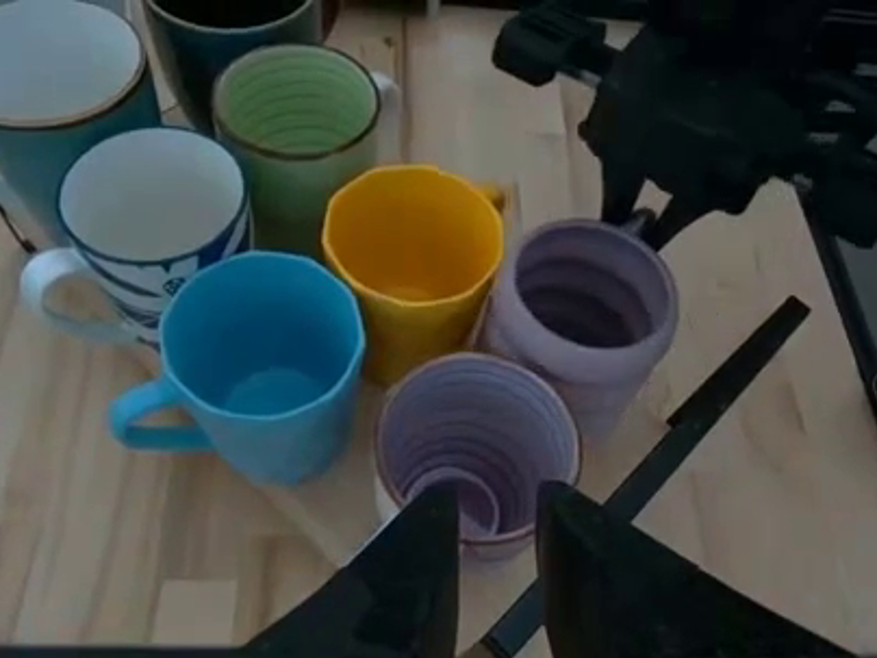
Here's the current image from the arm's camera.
Operator: Before the grasp: does the lavender mug located at (x=585, y=300) fit within a 10 cm grip aperture? Reply YES or NO.
Robot: YES
Operator: Can you tell how far the lavender mug located at (x=585, y=300) is from the camera?
Robot: 35.6 cm
Operator: Measure how far the orange mug located at (x=411, y=226) and the green mug located at (x=304, y=107) are from each other.
Robot: 8.6 cm
